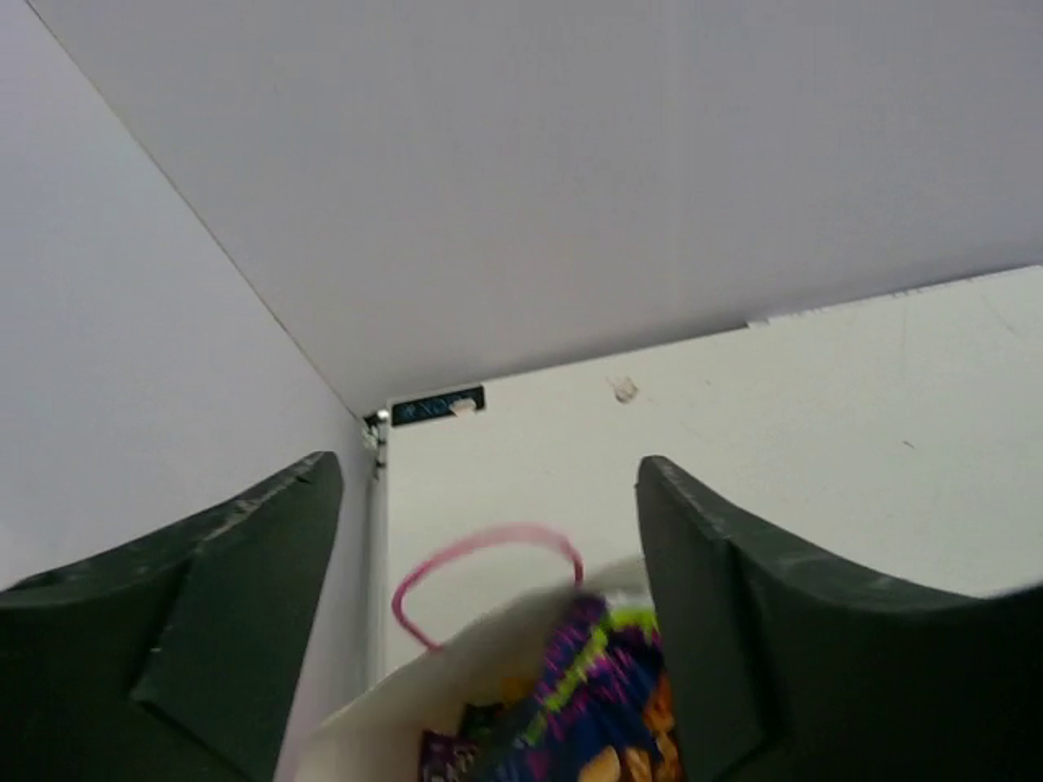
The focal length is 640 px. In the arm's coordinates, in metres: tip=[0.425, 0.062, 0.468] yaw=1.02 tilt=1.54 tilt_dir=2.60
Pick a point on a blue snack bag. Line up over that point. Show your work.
Blue snack bag: at (611, 701)
Where the gripper would land: (585, 677)
Offset right in the image ≈ 0.011 m
Offset up in the image ≈ -0.011 m
Image right, in the arm's axes = (cos(yaw), sin(yaw)) = (cos(1.02), sin(1.02)) = (0.523, 0.852)
Image up, in the arm's axes = (-sin(yaw), cos(yaw)) = (-0.852, 0.523)
Move = offset right · image right + offset up · image up = 0.011 · (0.523, 0.852) + (-0.011) · (-0.852, 0.523) = (0.015, 0.004) m
Target = tip + move = (0.425, 0.062) + (0.015, 0.004) = (0.440, 0.066) m
Distance to move = √(0.015² + 0.004²) = 0.016 m
Lined up before the move (within 0.02 m)? 0.016 < 0.02, so yes
